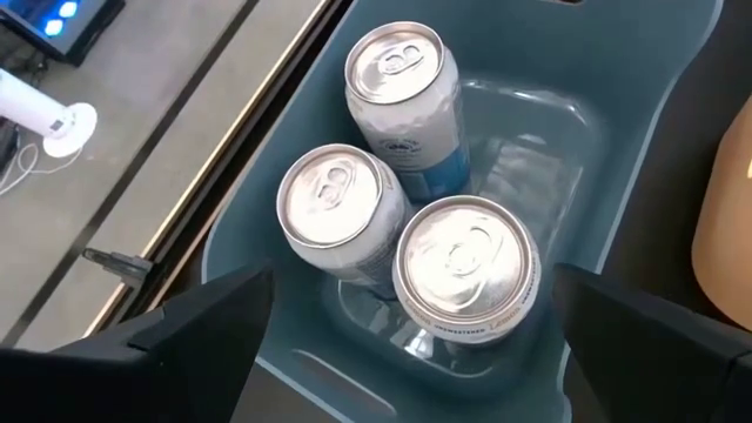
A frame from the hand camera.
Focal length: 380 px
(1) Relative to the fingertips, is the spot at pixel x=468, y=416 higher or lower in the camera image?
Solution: The spot at pixel x=468, y=416 is lower in the camera image.
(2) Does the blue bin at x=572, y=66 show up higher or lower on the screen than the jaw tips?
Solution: In the photo, the blue bin at x=572, y=66 appears higher than the jaw tips.
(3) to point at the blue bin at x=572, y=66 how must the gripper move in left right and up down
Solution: 5.0 in right and 2.5 in up.
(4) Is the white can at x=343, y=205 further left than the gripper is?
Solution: Yes
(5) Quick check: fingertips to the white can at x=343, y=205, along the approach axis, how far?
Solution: Roughly 3.0 in.
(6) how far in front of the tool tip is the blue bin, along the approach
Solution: Close to 7.5 in.
